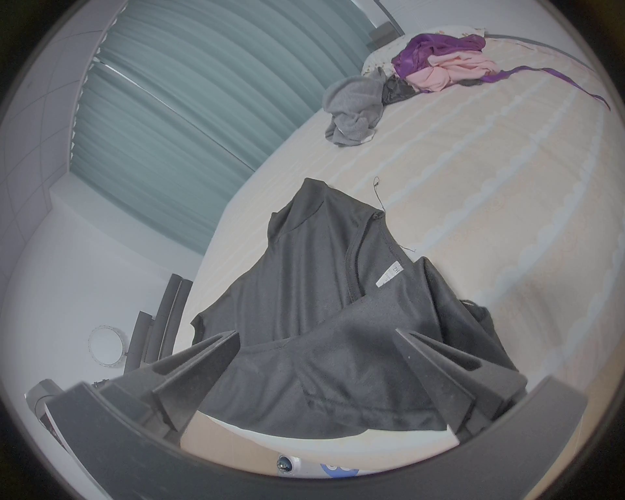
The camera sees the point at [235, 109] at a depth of 43.1 in.
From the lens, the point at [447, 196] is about 6.0 in away.
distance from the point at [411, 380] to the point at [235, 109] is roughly 70.4 in
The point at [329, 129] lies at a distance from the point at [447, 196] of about 17.3 in.
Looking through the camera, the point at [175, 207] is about 66.0 in away.
